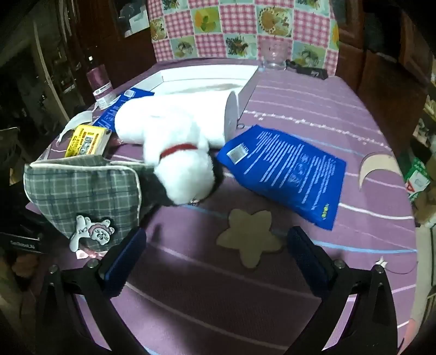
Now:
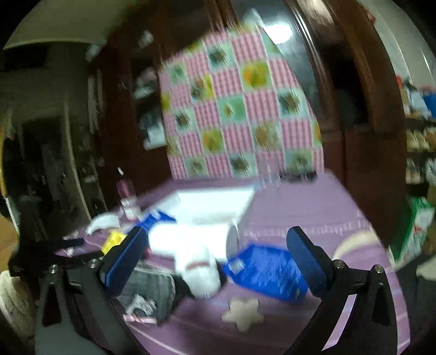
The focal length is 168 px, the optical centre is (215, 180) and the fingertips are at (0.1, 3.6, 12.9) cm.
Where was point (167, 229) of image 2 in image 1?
[141, 105]
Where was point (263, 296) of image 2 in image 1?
[278, 204]
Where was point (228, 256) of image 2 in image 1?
[225, 136]
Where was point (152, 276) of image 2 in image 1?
[100, 174]
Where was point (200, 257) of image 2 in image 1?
[183, 136]
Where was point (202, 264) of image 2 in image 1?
[187, 147]
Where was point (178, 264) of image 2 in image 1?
[147, 149]
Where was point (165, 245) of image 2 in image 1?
[136, 125]
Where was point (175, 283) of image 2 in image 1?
[140, 183]
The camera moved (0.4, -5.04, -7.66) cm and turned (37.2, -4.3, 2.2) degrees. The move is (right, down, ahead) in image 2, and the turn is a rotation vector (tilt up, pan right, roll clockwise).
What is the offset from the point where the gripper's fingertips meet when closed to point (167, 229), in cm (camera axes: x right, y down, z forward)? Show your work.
Match in image 1: (141, 105)
Lens distortion: too large to triangulate
Depth ≈ 27.1 cm
Right of the camera ≈ -8.3 cm
Down from the camera ≈ 8.4 cm
Offset = (right, down, depth) − fingertips = (-8.3, 8.4, 27.1) − (0.1, 3.6, 12.9) = (-8.4, 4.8, 14.2) cm
Between the fingers? no
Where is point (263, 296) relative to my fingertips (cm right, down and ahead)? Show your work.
Match in image 1: (278, 204)
Lens distortion: too large to triangulate
Depth ≈ 16.7 cm
Right of the camera ≈ 5.9 cm
Down from the camera ≈ 14.4 cm
Offset = (right, down, depth) − fingertips = (5.9, 14.4, 16.7) − (0.1, 3.6, 12.9) = (5.8, 10.8, 3.8) cm
Between the fingers? no
